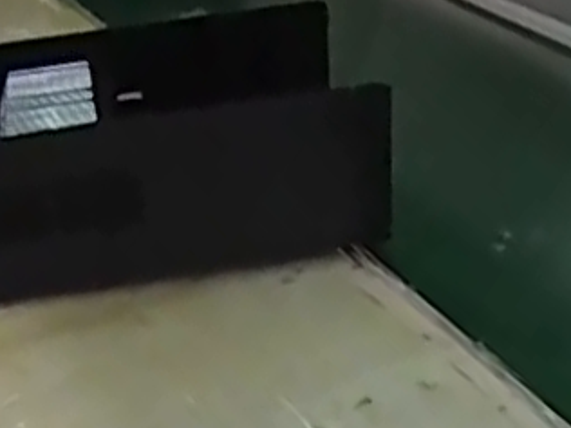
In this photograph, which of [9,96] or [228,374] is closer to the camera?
[228,374]

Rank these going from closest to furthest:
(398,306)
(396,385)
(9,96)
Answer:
(396,385)
(398,306)
(9,96)

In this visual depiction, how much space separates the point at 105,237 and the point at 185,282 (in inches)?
2.80

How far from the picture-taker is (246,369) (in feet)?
2.402

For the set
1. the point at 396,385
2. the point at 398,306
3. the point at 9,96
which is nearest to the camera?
the point at 396,385

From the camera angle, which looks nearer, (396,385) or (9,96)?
(396,385)

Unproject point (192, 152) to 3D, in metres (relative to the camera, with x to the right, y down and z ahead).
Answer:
(-0.067, -0.044, 0.815)

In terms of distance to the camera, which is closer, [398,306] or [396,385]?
[396,385]

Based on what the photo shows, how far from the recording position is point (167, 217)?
82.2 centimetres

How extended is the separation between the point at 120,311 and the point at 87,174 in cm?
10.3

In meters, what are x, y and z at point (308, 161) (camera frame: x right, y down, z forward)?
(0.017, -0.039, 0.849)

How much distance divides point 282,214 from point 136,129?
0.128m

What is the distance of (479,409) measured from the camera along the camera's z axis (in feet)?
2.273

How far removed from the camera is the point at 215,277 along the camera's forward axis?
842mm

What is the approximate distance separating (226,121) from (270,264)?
0.114 metres

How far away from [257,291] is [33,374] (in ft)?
0.573

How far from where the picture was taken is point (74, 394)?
732 mm

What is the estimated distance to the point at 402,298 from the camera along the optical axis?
31.59 inches

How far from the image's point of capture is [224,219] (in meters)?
0.840

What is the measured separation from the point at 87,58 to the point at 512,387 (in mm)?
432

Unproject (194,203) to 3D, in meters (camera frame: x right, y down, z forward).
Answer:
(-0.067, -0.008, 0.826)

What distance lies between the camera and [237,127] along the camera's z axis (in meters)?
0.822

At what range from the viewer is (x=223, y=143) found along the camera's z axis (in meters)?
0.823
